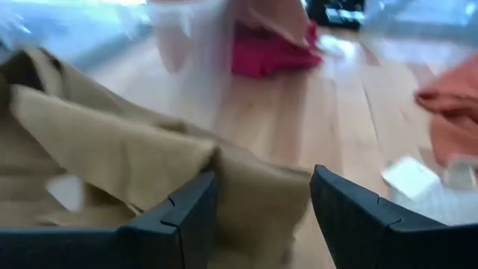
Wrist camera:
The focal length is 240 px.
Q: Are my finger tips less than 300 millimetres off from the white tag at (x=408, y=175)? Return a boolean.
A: True
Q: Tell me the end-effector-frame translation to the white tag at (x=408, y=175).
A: 157 millimetres to the right, then 63 millimetres down, then 115 millimetres forward
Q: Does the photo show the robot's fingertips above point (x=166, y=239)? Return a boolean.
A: True
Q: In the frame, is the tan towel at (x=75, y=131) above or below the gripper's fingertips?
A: Above
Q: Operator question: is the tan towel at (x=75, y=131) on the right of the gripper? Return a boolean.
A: False
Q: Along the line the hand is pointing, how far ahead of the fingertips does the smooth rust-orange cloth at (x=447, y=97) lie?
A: 245 millimetres
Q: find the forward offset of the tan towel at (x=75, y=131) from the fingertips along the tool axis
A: 17 millimetres
